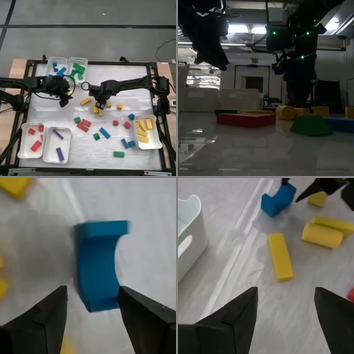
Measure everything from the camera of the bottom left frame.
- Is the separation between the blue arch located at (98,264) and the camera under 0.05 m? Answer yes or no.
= No
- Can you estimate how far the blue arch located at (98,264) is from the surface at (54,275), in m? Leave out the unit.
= 0.037
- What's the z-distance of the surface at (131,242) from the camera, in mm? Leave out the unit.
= 140
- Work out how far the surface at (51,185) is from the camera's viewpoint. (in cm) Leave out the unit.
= 11.5
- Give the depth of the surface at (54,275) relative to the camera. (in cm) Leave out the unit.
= 12.9
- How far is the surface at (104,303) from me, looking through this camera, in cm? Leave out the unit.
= 11.3
